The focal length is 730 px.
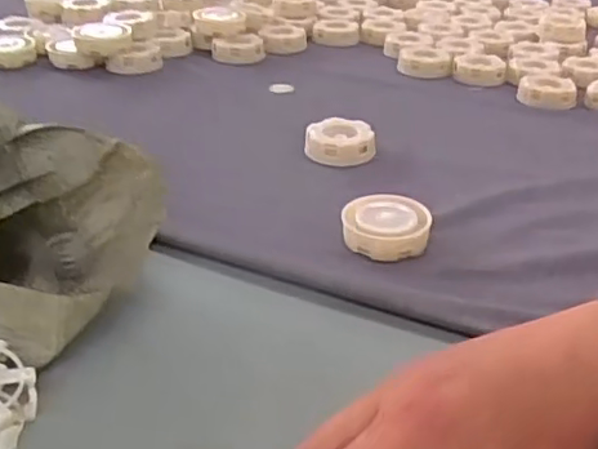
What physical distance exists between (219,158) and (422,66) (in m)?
0.299

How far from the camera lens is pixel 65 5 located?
34.43 inches

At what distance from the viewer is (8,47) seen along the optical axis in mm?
807

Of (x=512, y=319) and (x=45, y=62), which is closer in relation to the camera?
(x=512, y=319)

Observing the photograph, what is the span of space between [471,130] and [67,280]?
0.399 m

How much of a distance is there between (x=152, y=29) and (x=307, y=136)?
0.993 feet

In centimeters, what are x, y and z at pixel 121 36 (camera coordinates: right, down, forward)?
(-18.7, -20.1, 80.1)

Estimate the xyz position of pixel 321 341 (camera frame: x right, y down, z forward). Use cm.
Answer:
(1.4, 7.1, 44.5)

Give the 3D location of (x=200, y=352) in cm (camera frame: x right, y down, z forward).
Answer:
(-5.8, 7.6, 44.3)

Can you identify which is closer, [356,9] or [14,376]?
[14,376]

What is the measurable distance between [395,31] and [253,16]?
0.179 meters

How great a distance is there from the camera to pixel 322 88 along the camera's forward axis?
774 millimetres

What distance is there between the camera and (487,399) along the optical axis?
0.268 metres

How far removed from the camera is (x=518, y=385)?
0.882ft

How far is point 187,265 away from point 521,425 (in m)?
0.293

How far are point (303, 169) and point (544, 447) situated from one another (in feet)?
1.316

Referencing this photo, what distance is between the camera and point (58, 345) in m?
0.417

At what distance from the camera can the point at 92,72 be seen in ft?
2.629

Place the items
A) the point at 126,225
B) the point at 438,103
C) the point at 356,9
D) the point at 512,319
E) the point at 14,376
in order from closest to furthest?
the point at 14,376 → the point at 512,319 → the point at 126,225 → the point at 438,103 → the point at 356,9

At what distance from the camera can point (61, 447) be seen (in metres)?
0.376

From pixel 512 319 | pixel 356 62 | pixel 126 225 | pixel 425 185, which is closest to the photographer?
pixel 512 319

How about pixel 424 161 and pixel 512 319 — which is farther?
pixel 424 161

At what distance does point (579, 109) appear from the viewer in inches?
28.78
